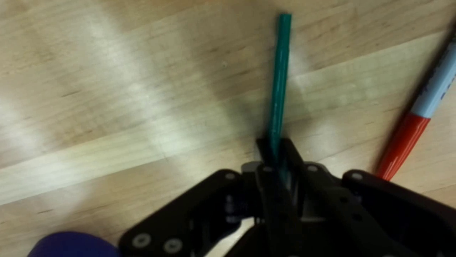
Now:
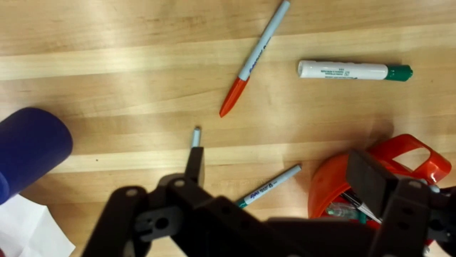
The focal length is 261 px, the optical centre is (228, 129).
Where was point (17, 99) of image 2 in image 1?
[36, 225]
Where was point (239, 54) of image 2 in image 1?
[409, 71]
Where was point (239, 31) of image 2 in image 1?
[408, 27]
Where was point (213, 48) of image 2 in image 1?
[356, 71]
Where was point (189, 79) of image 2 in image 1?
[313, 136]
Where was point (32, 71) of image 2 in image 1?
[47, 180]
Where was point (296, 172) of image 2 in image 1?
out of view
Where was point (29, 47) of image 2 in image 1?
[34, 145]
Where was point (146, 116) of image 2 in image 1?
hidden
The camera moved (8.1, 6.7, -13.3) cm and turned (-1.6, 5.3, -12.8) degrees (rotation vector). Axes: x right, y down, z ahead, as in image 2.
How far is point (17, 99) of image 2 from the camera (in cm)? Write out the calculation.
Same point in image 1: (36, 225)
Lens distortion: small
With the camera's turn undone = (36, 225) rotated by (1.6, -5.3, 12.8) degrees = (-20, 173)
Shift in y = 173 - 99 = 74 px
Pixels from centre = 173 - 129 = 44 px
Depth = (focal length · move down - pixels from centre · move ahead) / shift = (261 · 6.7 - 44 · (-13.3)) / 74 = (1748.7 - (-585.2)) / 74 = 2333.9 / 74 = 31.5 cm
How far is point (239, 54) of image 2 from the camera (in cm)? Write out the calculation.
Same point in image 1: (409, 71)
Lens distortion: small
With the camera's turn undone = (409, 71) rotated by (1.6, -5.3, 12.8) degrees = (385, 104)
Shift in x = 385 - 239 = 146 px
Pixels from centre = 385 - 228 = 157 px
Depth = (focal length · move right - pixels from centre · move ahead) / shift = (261 · 8.1 - 157 · (-13.3)) / 146 = (2114.1 - (-2088.1)) / 146 = 4202.2 / 146 = 28.8 cm
